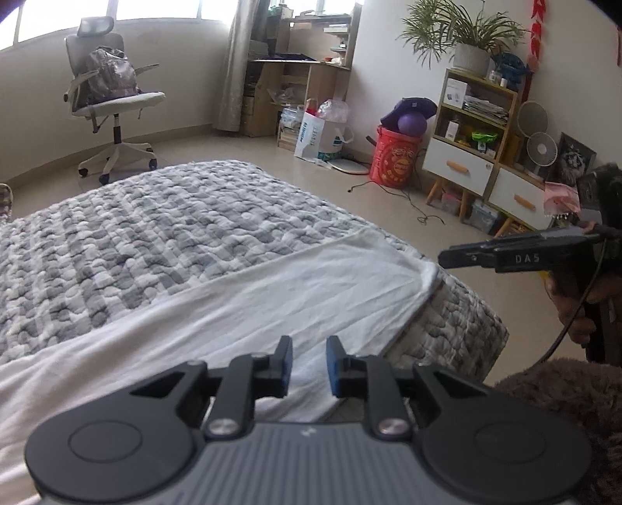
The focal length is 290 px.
How do pixel 435,375 and pixel 491,126 compare, which is closer to the camera?
pixel 435,375
Which is the far one, pixel 205,257 or pixel 378,249?
pixel 378,249
Estimate the extra distance from the camera to pixel 239,183 compared with pixel 262,294.
18.5 cm
Can you measure pixel 262,294 to pixel 343,287?
6.8 cm
At what distance from the camera does pixel 343,287 appear?
24.4 cm
